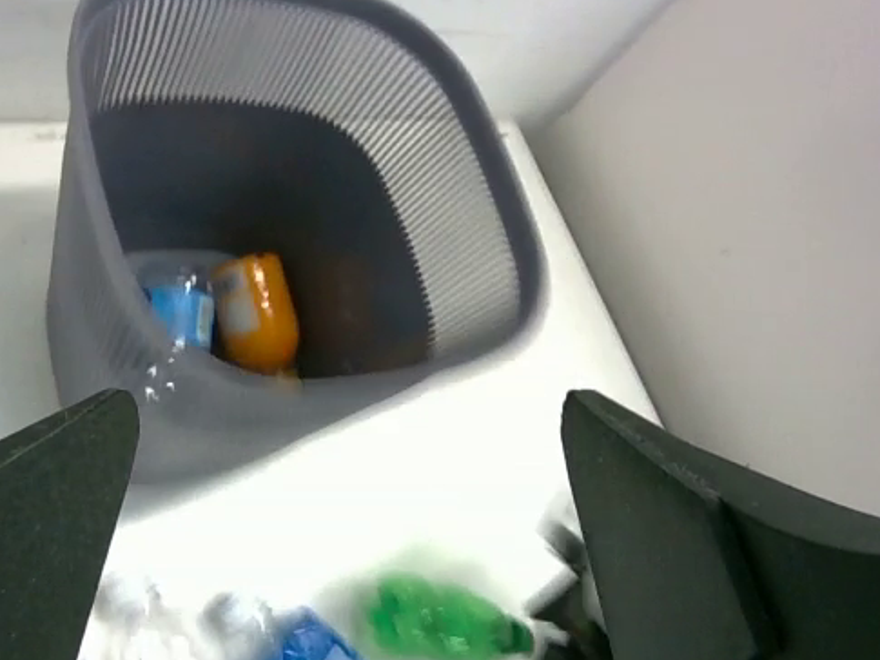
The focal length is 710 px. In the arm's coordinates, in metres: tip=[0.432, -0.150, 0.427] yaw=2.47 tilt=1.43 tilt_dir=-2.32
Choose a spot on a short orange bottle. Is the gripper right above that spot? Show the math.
Short orange bottle: pixel (256, 312)
Where the gripper would land: (62, 627)
Gap right in the picture ≈ 0.095 m
Gap up in the picture ≈ 0.243 m
Picture right, in the arm's axes = (cos(yaw), sin(yaw)) = (cos(2.47), sin(2.47)) = (-0.783, 0.622)
Picture up, in the arm's axes = (-sin(yaw), cos(yaw)) = (-0.622, -0.783)
Move = gap right * picture right + gap up * picture up = 0.095 * (-0.783, 0.622) + 0.243 * (-0.622, -0.783) = (-0.226, -0.131) m
New position = tip + move = (0.432, -0.150) + (-0.226, -0.131) = (0.206, -0.281) m
Distance to move = sqrt((-0.226)^2 + (-0.131)^2) = 0.261 m
Lined up (within 0.02 m)? 0.261 >= 0.02, so no
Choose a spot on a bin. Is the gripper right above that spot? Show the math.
Bin: pixel (470, 229)
Where the gripper would land: (62, 627)
Gap right in the picture ≈ 0.169 m
Gap up in the picture ≈ 0.221 m
Picture right, in the arm's axes = (cos(yaw), sin(yaw)) = (cos(2.47), sin(2.47)) = (-0.783, 0.622)
Picture up, in the arm's axes = (-sin(yaw), cos(yaw)) = (-0.622, -0.783)
Move = gap right * picture right + gap up * picture up = 0.169 * (-0.783, 0.622) + 0.221 * (-0.622, -0.783) = (-0.270, -0.068) m
New position = tip + move = (0.432, -0.150) + (-0.270, -0.068) = (0.162, -0.218) m
Distance to move = sqrt((-0.270)^2 + (-0.068)^2) = 0.278 m
Lined up (within 0.02 m)? 0.278 >= 0.02, so no
